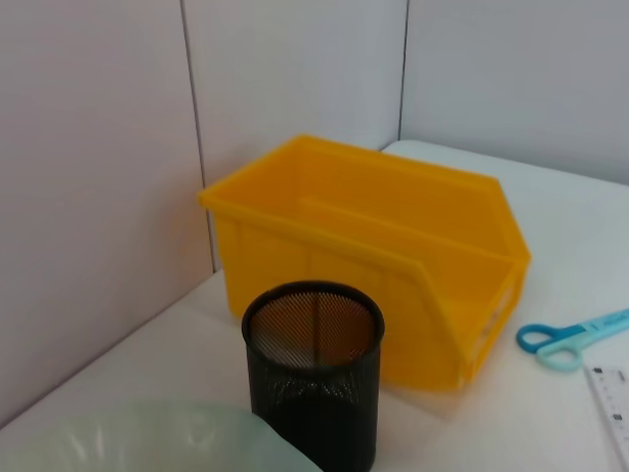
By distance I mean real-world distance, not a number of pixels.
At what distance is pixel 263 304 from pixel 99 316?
0.163 metres

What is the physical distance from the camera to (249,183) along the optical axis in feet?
1.617

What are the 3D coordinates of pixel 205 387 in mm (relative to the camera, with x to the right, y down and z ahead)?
(-79, 110, 453)

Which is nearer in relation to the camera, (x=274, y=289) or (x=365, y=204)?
(x=274, y=289)

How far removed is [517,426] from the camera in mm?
420

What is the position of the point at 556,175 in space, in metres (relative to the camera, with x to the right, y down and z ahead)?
(0.283, -0.071, 0.737)

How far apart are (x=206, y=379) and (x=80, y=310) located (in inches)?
4.10

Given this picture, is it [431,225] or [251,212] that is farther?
[431,225]

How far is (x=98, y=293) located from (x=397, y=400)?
23.2 cm

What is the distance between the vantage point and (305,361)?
0.417m

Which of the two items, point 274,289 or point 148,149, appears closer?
point 274,289

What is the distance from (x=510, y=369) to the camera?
46.6 centimetres

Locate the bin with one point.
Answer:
[328, 223]

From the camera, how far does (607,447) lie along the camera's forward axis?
0.403m

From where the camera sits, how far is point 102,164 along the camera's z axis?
1.434ft

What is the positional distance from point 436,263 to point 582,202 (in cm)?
25.6

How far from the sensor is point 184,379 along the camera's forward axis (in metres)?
0.461

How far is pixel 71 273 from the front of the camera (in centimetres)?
43.9
